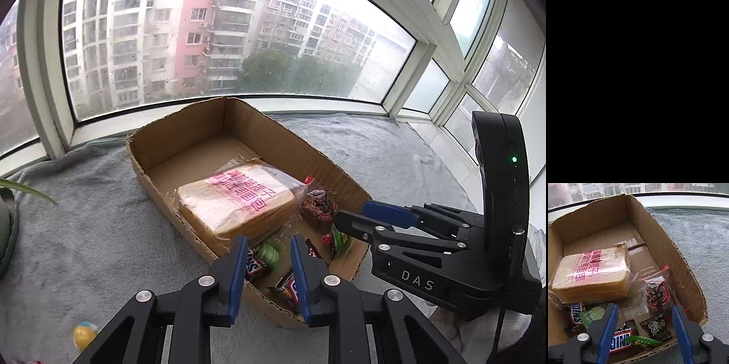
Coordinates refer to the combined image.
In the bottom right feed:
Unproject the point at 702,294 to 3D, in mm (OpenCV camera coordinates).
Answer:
(63, 21, 142)

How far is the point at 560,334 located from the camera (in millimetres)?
158

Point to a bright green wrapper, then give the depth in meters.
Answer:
(644,340), 0.153 meters

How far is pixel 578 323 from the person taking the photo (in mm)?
182

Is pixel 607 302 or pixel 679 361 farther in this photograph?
pixel 607 302

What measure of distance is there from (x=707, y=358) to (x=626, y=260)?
0.15m

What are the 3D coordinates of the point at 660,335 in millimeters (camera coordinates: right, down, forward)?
(24, 68, 159)

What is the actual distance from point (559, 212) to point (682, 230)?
31.3cm

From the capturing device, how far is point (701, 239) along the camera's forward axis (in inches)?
10.45

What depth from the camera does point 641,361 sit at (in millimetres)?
167

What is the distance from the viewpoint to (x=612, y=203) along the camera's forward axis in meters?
0.27

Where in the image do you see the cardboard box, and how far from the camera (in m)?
(682, 261), 0.169 m

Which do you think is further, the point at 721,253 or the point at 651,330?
the point at 721,253

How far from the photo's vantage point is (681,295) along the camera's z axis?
18.9 centimetres

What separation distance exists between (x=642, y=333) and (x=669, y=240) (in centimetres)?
12.1

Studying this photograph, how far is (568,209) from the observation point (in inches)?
13.60

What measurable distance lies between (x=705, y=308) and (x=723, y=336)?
0.08 meters

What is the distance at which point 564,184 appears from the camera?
0.979 ft

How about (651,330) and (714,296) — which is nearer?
(651,330)
